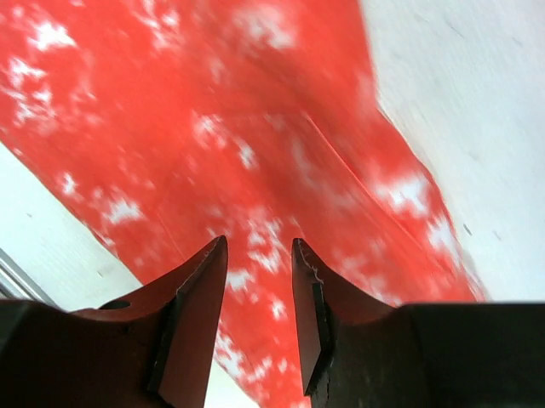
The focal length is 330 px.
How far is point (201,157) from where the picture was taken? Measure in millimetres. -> Around 201 mm
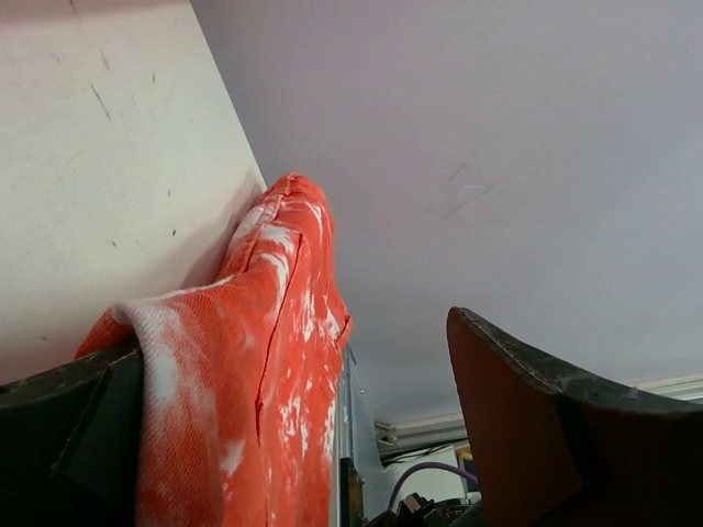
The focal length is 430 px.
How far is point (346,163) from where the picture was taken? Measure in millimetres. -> Around 459 mm
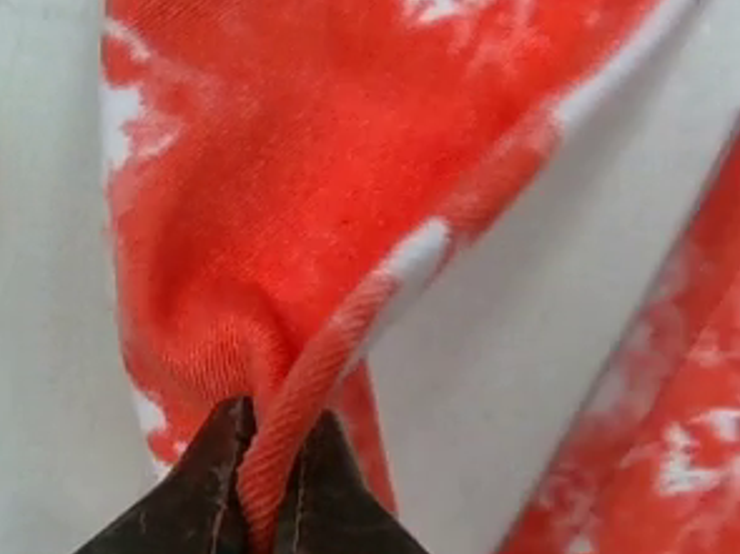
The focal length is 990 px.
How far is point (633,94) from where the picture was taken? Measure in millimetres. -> Around 256 mm
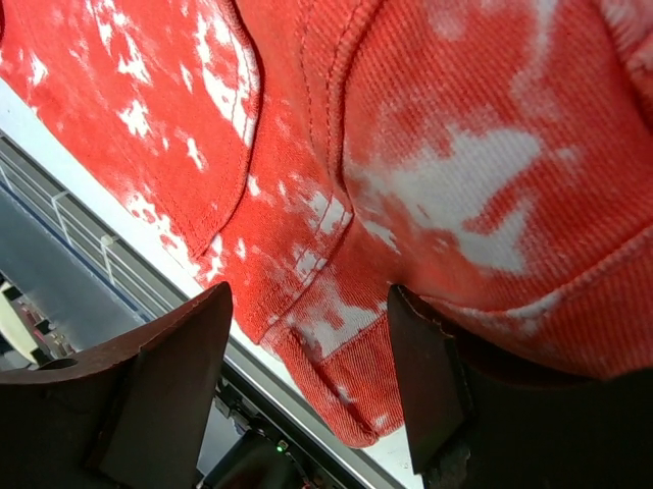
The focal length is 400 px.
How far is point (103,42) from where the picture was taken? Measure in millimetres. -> Around 155 mm
